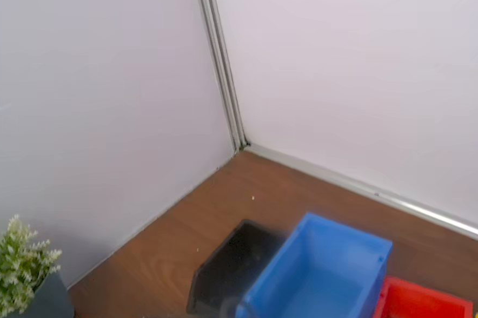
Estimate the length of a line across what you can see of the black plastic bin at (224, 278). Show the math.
Real size ≈ 19.5 cm
Edge pixels: (191, 314), (268, 229)
Apparent size = √((268 - 191)² + (314 - 229)²) = 115 px
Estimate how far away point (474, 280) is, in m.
0.633
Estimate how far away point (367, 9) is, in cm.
61.3
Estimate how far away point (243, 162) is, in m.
1.012
